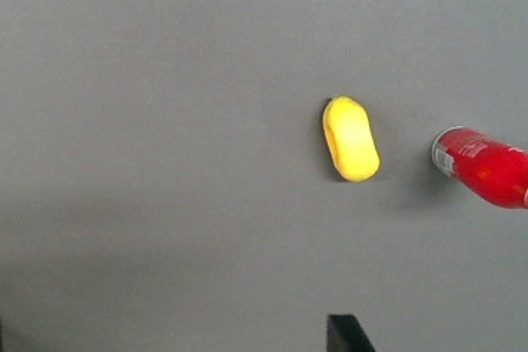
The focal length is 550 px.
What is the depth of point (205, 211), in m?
0.59
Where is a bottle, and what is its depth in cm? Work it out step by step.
Pixel: (502, 172)
Endpoints: (492, 202), (518, 149)
Span in the image = sqrt((518 - 492)**2 + (202 - 149)**2) = 59 px
Actual span ~ 5.0 cm
Distance = focal length * actual span / span in the image = 550 * 5.0 / 59 = 46.6 cm
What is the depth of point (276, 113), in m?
0.57
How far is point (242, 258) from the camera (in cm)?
60.1
